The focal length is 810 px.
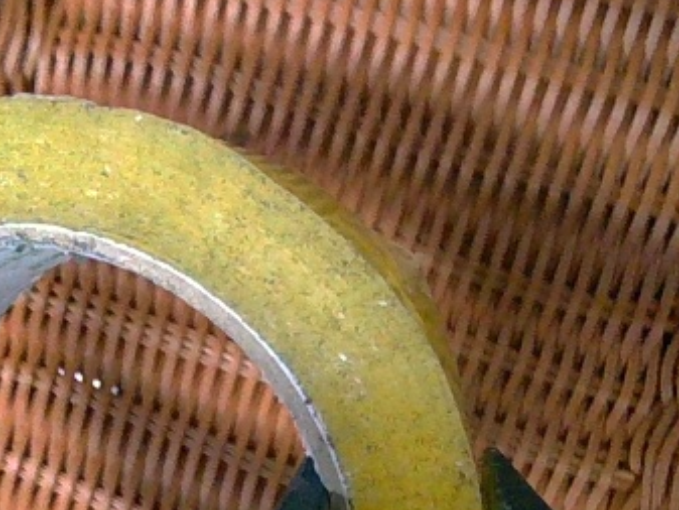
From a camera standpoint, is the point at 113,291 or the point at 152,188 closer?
the point at 152,188

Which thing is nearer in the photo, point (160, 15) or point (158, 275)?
point (158, 275)

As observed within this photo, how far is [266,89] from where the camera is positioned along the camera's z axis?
0.20 meters

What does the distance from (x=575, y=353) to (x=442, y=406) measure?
11.7 centimetres

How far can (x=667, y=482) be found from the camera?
0.599 feet

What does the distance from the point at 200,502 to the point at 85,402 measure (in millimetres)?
39

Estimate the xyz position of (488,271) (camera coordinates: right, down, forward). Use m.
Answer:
(0.036, 0.004, 0.194)

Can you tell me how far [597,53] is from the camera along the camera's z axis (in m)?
0.19

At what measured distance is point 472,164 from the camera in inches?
7.65

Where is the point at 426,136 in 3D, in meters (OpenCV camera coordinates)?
(0.021, -0.029, 0.197)

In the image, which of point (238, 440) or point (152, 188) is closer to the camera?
point (152, 188)

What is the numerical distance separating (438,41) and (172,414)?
11.3 centimetres

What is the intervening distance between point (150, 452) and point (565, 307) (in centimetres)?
10.9

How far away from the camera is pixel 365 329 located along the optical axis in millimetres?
87

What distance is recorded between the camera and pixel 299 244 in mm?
87

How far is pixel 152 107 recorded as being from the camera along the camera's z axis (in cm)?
19.9

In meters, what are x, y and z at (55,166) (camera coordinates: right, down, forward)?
(-0.031, -0.010, 0.088)

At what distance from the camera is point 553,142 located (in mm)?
193

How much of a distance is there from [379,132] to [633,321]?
7.6cm

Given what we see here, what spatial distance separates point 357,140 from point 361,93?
0.01m

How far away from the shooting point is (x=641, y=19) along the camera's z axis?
0.19 m
